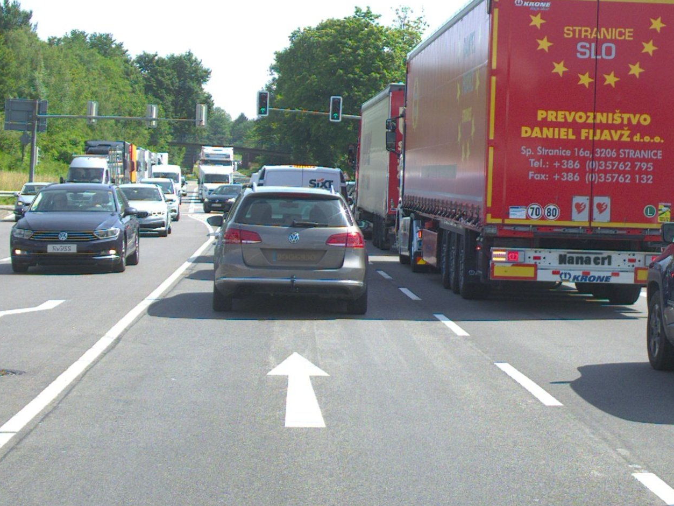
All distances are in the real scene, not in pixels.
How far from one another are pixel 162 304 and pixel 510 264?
13.8 feet

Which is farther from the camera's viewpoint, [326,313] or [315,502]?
[326,313]

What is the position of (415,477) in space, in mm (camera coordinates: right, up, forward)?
(409, -1159, 9629)

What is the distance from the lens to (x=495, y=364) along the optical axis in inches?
607

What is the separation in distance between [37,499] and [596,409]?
4880 millimetres

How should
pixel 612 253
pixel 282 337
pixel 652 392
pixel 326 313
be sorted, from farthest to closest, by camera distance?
pixel 612 253 → pixel 326 313 → pixel 282 337 → pixel 652 392

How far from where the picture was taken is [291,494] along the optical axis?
903 centimetres

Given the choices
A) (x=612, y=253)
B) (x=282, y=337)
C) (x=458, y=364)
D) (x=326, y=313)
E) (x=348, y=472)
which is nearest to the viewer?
(x=348, y=472)

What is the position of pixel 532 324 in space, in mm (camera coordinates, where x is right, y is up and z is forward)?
(2136, -772, 20130)

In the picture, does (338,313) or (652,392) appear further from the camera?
(338,313)

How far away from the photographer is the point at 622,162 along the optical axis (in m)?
22.0

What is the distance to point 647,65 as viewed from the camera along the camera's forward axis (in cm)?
2196

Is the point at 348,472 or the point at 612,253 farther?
the point at 612,253

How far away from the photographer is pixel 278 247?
2038cm

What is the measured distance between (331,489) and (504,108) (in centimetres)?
1299

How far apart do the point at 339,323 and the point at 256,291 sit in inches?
84.3

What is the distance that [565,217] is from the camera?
22.0 m

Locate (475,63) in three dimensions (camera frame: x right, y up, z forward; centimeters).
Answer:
(194, 263, 2570)

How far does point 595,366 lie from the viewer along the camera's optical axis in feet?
50.8

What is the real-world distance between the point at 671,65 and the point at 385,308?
4.48 metres

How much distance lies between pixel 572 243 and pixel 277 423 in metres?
14.9

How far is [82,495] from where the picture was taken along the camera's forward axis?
895cm

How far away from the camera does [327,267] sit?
67.1 feet
